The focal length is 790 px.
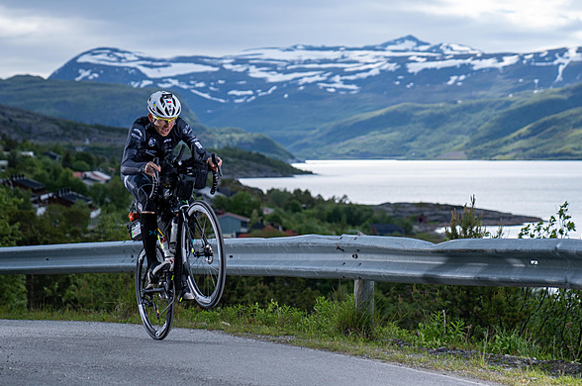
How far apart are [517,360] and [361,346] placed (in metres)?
1.32

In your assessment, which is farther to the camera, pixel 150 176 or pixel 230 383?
pixel 150 176

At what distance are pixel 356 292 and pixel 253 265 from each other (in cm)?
125

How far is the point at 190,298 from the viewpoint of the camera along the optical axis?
7.12 m

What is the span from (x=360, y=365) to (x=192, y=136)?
101 inches

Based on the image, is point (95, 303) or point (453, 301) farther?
point (95, 303)

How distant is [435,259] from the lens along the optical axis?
699 cm

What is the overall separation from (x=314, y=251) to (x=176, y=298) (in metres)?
1.44

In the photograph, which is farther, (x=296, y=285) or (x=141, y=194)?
(x=296, y=285)

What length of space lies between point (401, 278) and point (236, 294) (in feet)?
52.1

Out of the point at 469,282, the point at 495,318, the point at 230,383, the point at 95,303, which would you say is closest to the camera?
the point at 230,383

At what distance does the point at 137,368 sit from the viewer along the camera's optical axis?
5.93 m

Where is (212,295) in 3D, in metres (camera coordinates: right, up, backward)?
(-0.69, -0.90, -6.89)

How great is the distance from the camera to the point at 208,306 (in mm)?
6913

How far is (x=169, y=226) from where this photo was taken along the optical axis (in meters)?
7.13

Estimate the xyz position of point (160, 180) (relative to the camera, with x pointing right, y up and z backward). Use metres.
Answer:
(-1.16, 0.11, -7.00)

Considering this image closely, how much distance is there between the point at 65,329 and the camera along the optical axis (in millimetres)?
8416

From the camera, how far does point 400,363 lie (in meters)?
6.32

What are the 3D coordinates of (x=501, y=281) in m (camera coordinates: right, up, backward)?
(1.72, -0.72, -6.46)

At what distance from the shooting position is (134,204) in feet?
24.4

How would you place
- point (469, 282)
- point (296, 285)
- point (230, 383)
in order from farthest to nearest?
point (296, 285) → point (469, 282) → point (230, 383)

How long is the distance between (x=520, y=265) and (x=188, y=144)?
305 cm

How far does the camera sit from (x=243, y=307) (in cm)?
934
